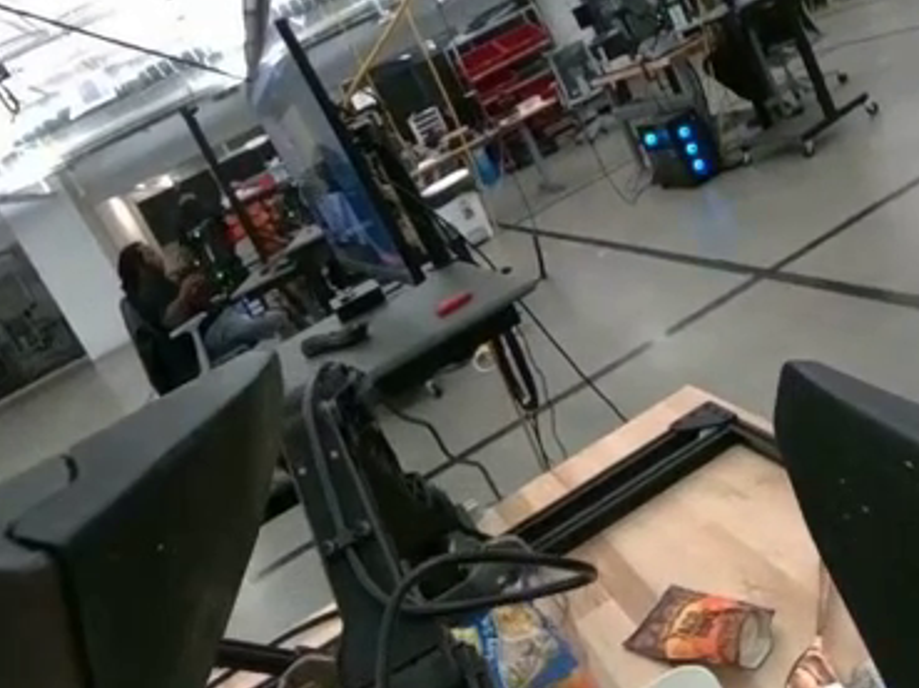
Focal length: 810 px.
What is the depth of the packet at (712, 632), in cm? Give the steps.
True size: about 11.2 cm
Endpoints: (647, 618), (771, 646)
Size in pixels = sqrt((771 - 647)^2 + (646 - 618)^2) = 127 px
Depth = focal length * true size / size in pixels = 810 * 11.2 / 127 = 71.4 cm
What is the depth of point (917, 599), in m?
0.079
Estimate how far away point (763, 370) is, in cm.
280.1
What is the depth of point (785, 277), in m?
3.379
